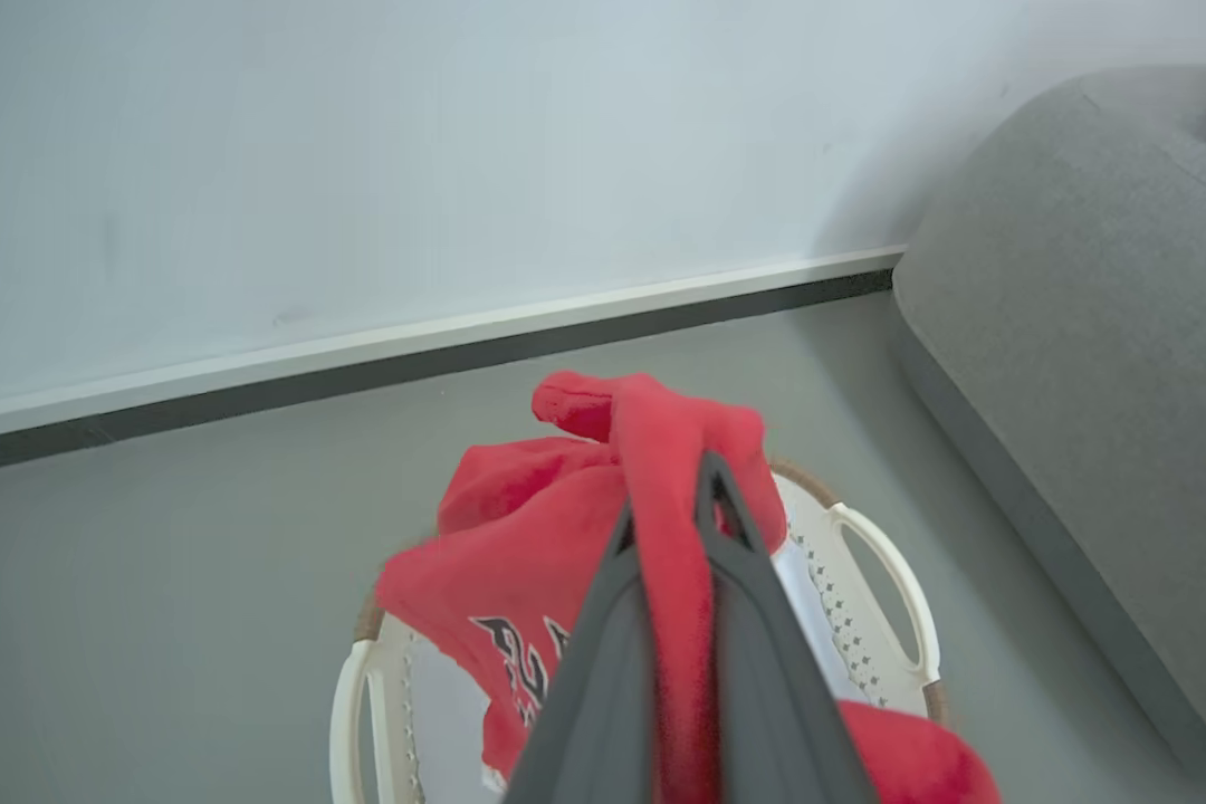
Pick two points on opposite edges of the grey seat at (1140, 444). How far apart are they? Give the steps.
Real size ≈ 48.7 cm
Endpoints: (1140, 68), (1140, 701)
Size in pixels = 701 - 68 = 633 px
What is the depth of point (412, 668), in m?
0.309
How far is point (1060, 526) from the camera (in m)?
0.437
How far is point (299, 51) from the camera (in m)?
0.313
